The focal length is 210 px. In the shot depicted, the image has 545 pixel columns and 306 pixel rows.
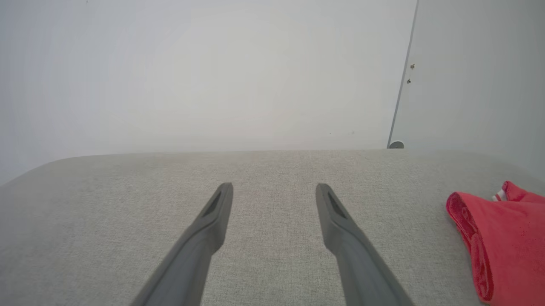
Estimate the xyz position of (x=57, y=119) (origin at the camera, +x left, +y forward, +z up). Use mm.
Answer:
(664, 629, 102)

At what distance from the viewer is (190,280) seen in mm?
65

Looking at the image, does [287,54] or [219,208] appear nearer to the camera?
[219,208]

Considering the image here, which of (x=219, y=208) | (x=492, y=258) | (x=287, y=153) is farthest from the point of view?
(x=287, y=153)

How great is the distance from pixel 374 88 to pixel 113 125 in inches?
29.49

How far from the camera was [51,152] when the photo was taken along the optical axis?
0.69 m

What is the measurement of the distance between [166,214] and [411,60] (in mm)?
600

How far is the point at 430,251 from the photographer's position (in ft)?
0.69

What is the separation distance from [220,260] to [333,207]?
0.584ft

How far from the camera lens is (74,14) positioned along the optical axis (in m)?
0.48

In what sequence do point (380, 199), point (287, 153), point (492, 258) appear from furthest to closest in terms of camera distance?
point (287, 153) → point (380, 199) → point (492, 258)

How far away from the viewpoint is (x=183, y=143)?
64.6 centimetres

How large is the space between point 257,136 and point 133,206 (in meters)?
0.37

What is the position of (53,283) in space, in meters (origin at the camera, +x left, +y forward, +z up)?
(0.238, 0.215, -0.144)

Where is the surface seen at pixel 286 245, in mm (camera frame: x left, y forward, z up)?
(-16, 228, -102)

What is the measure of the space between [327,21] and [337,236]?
516mm

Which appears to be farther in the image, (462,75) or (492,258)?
(462,75)

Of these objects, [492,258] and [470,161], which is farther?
[470,161]

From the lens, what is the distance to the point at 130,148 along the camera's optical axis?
66.9 cm

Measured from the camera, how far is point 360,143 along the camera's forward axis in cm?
61.0

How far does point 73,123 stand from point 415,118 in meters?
1.01

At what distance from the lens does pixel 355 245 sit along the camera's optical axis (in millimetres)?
69

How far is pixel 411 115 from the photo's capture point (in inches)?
22.01
